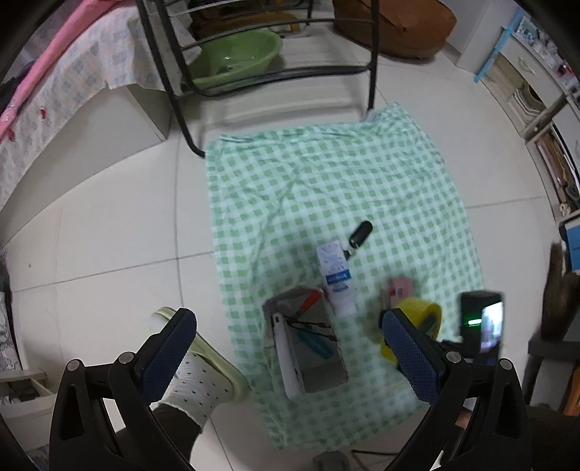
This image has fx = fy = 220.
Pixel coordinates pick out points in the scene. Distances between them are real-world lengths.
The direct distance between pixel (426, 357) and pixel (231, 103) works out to 69.4 centimetres.
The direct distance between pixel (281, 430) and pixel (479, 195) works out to 77.9 centimetres.
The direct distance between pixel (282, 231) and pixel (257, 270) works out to 9.0 centimetres.
